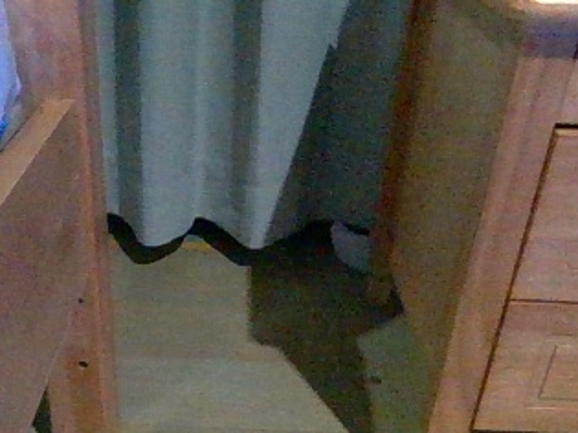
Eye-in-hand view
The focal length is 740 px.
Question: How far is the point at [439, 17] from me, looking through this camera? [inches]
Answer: 28.4

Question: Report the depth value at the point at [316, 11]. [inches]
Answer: 36.1

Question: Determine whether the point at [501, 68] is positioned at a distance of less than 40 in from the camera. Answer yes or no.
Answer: Yes

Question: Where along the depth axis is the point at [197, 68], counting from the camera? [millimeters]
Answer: 968

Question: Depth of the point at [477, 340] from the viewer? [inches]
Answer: 23.7

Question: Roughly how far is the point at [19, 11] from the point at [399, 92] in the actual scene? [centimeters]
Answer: 45.2

